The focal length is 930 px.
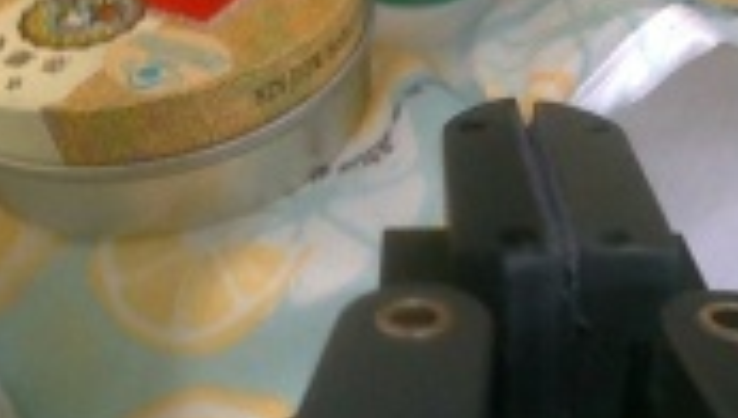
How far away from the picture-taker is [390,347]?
0.248 feet

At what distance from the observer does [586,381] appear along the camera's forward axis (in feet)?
0.285

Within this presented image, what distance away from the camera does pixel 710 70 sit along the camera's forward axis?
0.624 feet

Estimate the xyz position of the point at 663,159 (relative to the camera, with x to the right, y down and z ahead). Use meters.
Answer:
(0.058, -0.010, 0.179)

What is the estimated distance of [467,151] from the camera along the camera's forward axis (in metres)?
0.111

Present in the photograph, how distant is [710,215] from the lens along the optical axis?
6.89 inches

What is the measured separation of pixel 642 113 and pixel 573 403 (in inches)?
4.31

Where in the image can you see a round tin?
(164,49)

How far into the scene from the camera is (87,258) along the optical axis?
6.61 inches

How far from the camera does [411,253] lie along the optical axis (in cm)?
9.9

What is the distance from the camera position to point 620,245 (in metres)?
0.085

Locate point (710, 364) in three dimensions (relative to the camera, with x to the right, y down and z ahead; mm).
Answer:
(27, 12, 69)
